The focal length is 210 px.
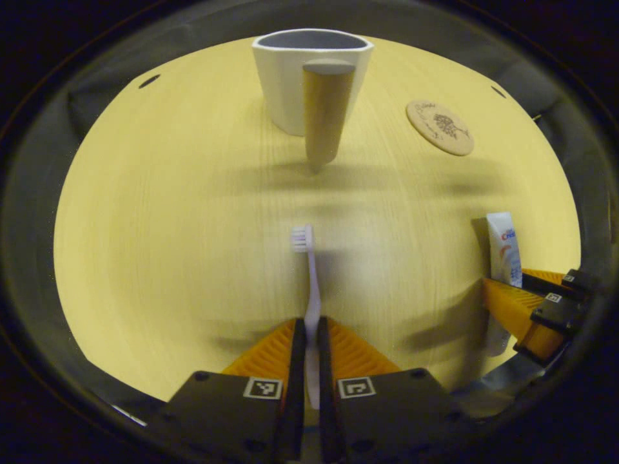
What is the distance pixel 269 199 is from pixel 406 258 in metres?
0.11

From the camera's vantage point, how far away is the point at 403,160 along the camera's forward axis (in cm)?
14.6

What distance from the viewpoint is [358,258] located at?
0.13 meters

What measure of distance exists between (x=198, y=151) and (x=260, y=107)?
73 millimetres

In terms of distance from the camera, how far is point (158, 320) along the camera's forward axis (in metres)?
0.12

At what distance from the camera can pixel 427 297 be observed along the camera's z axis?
0.13 meters

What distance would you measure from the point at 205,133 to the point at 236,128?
0.103 feet

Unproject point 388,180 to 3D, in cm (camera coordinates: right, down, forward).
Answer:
(5.9, -4.4, 14.2)

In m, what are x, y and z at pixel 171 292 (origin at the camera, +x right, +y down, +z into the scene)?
(-0.105, 0.052, 0.126)

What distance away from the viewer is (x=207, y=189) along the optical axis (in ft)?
0.46

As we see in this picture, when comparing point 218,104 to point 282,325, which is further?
point 218,104

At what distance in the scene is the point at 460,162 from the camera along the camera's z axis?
5.82 inches

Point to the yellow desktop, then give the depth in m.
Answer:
(163,225), 0.135 m

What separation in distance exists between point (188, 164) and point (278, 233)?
0.10 meters

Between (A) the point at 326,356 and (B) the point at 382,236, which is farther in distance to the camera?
(B) the point at 382,236

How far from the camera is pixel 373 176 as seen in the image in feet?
0.47

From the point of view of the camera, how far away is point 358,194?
14.0cm

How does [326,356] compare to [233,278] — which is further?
[233,278]
